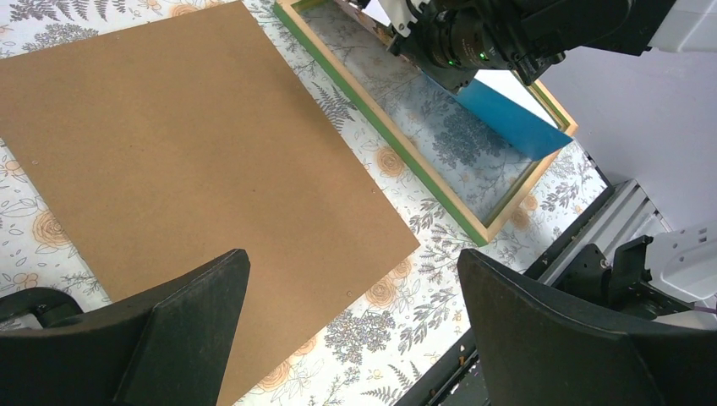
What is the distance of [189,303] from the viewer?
0.095m

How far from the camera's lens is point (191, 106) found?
41.6cm

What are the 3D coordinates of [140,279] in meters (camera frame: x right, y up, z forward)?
(-0.208, -0.069, 0.342)

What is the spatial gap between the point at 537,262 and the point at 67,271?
1.864 ft

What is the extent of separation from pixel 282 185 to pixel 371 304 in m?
0.172

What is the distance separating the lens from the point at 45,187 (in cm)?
33.8

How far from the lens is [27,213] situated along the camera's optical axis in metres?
0.327

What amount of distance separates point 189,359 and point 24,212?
0.350 metres

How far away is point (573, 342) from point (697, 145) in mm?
751

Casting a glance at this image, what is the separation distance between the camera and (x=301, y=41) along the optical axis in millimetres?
500

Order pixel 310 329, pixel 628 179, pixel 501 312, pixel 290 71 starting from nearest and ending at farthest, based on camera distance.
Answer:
pixel 501 312, pixel 310 329, pixel 290 71, pixel 628 179

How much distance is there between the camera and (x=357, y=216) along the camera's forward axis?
44.7 cm

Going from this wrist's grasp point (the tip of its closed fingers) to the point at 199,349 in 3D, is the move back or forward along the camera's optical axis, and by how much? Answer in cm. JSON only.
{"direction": "back", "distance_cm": 4.8}

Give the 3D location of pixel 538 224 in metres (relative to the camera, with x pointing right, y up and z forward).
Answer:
(0.275, -0.027, 0.560)

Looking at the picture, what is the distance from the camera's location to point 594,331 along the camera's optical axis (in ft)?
0.212

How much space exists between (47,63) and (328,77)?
31.0cm

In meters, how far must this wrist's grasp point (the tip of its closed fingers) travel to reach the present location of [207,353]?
0.065

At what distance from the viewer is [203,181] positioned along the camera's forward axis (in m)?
0.393

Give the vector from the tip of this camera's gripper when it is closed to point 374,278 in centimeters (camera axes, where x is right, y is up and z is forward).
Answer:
(1.9, -6.6, 27.9)

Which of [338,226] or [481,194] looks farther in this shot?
[481,194]

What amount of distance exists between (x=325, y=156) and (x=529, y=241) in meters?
0.330

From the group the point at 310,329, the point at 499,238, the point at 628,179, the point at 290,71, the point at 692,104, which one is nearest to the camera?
the point at 310,329

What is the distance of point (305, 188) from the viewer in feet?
1.428

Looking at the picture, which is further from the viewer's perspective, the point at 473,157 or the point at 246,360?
the point at 473,157

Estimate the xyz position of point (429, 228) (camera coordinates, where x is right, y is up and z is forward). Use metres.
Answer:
(0.092, -0.029, 0.483)

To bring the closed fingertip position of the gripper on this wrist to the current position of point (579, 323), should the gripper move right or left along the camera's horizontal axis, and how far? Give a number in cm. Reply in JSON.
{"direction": "right", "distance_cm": 4.6}

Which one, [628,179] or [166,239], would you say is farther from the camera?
[628,179]
